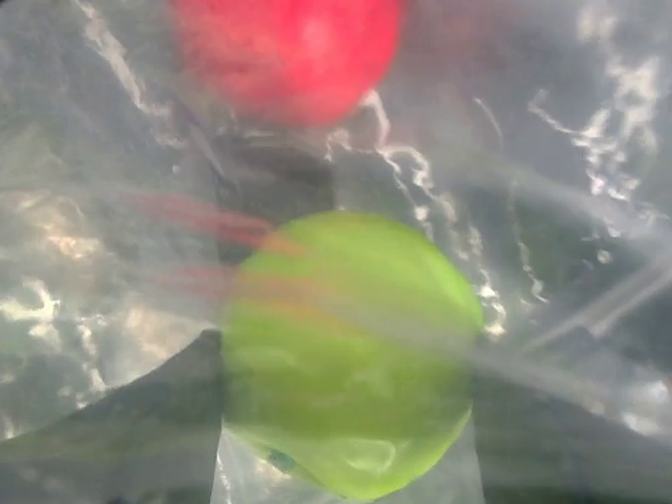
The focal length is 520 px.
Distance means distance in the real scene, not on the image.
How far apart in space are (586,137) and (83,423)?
11.24 inches

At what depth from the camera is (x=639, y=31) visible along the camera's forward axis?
10.67 inches

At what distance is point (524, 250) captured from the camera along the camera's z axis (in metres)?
0.297

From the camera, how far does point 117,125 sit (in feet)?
0.687

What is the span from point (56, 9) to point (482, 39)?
7.06 inches

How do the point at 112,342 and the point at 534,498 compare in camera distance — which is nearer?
the point at 534,498

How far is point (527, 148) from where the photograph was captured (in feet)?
0.907

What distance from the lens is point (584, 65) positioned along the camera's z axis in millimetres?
269

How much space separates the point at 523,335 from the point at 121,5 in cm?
26.9

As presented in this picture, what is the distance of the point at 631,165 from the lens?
301mm

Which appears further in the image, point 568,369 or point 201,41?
point 568,369

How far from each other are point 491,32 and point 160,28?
0.489 ft

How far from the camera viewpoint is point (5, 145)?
203 mm

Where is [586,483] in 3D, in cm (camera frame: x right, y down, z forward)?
(3.4, 3.1, 6.7)

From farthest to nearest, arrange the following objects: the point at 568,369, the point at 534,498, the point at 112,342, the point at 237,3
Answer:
the point at 568,369 > the point at 112,342 > the point at 237,3 > the point at 534,498

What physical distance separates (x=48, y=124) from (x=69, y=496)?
0.178 metres

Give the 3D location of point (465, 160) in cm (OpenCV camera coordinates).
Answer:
(6.7, -4.7, 26.8)

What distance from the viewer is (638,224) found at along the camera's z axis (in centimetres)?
32.0

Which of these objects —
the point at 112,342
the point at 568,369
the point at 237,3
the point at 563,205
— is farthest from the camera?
the point at 568,369

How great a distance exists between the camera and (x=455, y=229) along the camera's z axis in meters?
0.280

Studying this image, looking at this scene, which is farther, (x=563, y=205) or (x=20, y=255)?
(x=563, y=205)

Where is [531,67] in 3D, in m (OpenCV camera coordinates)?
(0.098, -0.093, 0.260)
